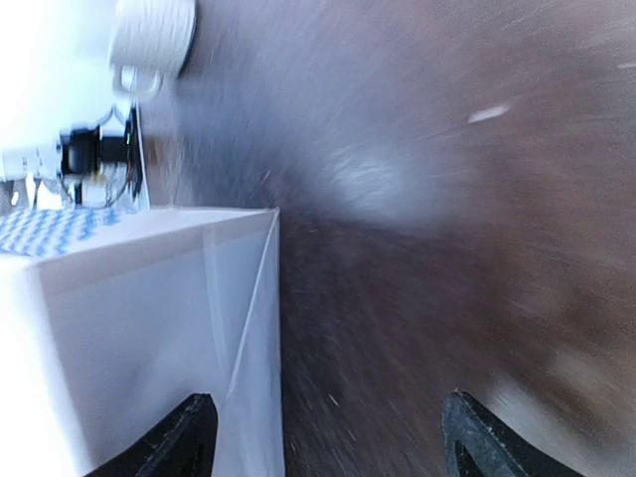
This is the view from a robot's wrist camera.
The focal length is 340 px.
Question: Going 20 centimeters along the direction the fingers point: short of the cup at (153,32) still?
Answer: yes

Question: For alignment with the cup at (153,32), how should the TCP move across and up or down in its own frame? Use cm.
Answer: left: 18 centimeters and up: 17 centimeters

